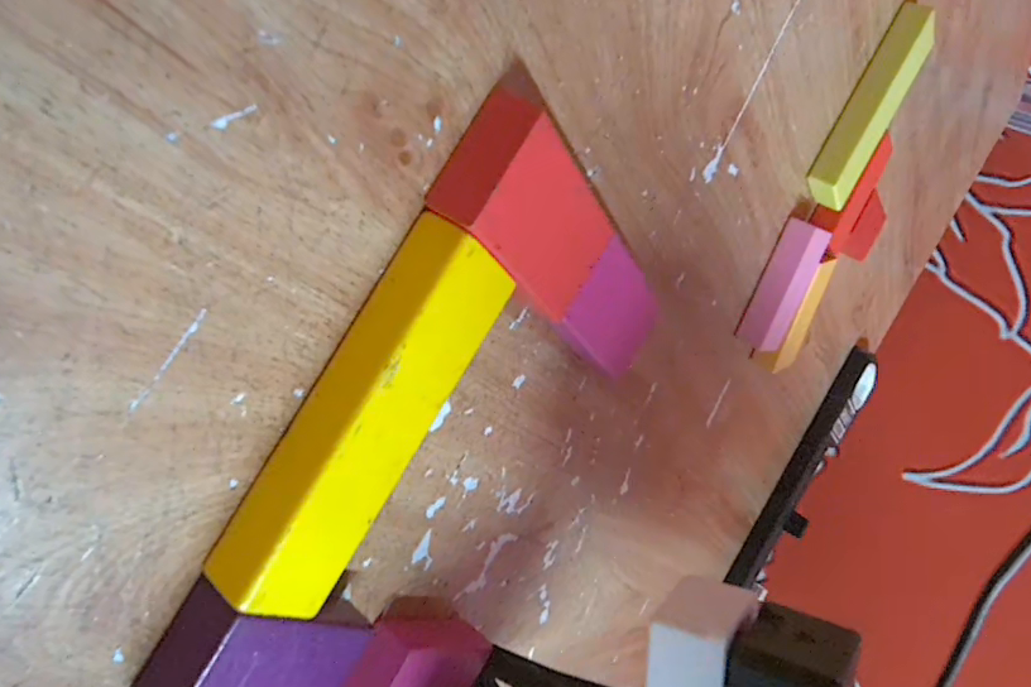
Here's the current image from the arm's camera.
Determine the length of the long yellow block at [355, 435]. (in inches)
It measures roughly 3.5 inches.
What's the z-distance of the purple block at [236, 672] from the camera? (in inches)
7.3 inches or so.
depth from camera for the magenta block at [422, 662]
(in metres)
I'd estimate 0.265 metres.
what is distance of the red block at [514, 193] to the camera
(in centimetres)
18.9 centimetres, roughly.
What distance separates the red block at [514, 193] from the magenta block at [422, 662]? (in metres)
0.149 metres or so.
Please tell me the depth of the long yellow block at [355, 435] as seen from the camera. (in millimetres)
The depth is 182 millimetres.
